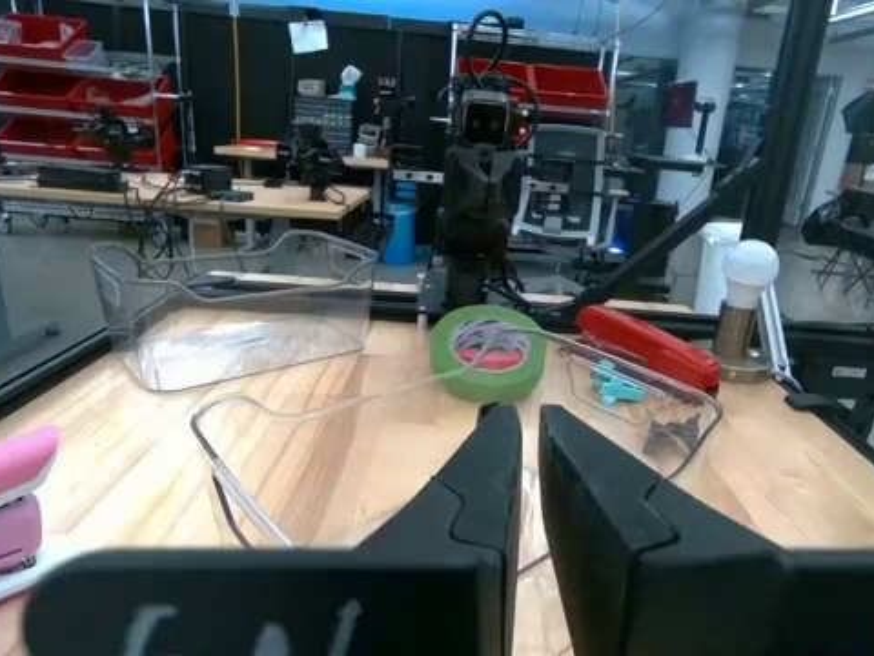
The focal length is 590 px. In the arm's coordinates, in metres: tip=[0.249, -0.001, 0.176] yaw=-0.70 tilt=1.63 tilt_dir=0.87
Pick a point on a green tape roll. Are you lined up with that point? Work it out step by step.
Green tape roll: at (483, 385)
Spot straight below the gripper: below the image
Gap right in the image ≈ 0.007 m
Gap up in the image ≈ 0.410 m
Image right, in the arm's axes = (cos(yaw), sin(yaw)) = (cos(-0.70), sin(-0.70)) = (0.765, -0.644)
Image up, in the arm's axes = (-sin(yaw), cos(yaw)) = (0.644, 0.765)
Move = gap right * image right + gap up * image up = 0.007 * (0.765, -0.644) + 0.410 * (0.644, 0.765) = (0.269, 0.309) m
Goal = tip + move = (0.249, -0.001) + (0.269, 0.309) = (0.518, 0.308) m
Length of the move = sqrt(0.269^2 + 0.309^2) = 0.410 m
Lined up (within 0.02 m)? 0.410 >= 0.02, so no
